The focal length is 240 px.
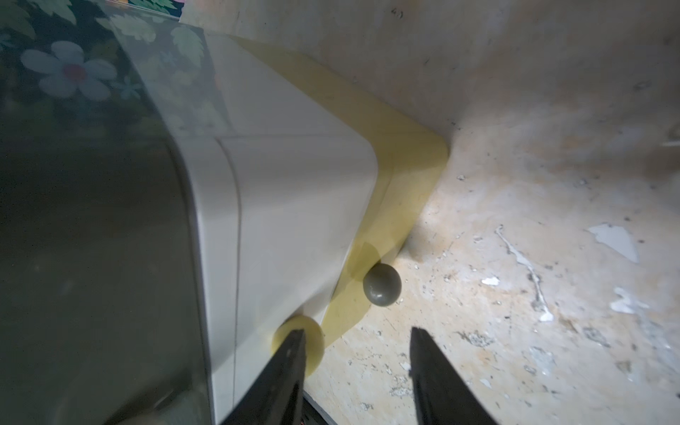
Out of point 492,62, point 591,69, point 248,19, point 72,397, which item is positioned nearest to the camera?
point 72,397

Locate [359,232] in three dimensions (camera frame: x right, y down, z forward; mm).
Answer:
(5, 12, 126)

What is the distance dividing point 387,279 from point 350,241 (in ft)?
0.192

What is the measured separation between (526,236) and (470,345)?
89mm

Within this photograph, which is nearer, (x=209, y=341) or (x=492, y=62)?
(x=209, y=341)

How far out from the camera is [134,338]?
69 millimetres

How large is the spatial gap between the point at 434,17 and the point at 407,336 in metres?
0.232

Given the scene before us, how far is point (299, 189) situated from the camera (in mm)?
80

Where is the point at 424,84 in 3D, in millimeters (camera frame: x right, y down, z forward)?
(50, -78, 161)

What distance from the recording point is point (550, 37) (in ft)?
0.374

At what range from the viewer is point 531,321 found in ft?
0.473

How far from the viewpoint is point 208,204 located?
0.202 ft

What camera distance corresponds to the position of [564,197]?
0.399 feet

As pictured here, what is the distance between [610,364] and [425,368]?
12.2 centimetres

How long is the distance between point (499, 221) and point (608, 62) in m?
0.082

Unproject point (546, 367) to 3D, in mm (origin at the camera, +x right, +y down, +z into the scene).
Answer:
(117, 90, 143)

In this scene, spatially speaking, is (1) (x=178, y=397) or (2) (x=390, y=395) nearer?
(1) (x=178, y=397)

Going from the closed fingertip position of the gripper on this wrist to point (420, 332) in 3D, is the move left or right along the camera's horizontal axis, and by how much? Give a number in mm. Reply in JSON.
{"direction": "right", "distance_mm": 26}

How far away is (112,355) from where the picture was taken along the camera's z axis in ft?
0.219

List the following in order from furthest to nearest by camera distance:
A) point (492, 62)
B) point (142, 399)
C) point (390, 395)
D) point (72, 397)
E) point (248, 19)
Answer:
point (248, 19) → point (390, 395) → point (492, 62) → point (142, 399) → point (72, 397)

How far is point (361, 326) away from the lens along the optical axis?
267 millimetres

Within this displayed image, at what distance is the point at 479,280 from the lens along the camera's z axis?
16.1 cm

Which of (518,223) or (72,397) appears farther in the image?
(518,223)

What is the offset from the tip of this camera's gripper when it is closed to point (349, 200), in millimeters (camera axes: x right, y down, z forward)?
(-1, -53, 6)

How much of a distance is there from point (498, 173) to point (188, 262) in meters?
0.156

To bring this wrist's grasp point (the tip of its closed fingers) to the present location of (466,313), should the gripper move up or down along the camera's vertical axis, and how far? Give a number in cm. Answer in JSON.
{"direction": "down", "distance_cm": 2.1}

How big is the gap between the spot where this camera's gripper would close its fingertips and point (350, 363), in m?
0.239
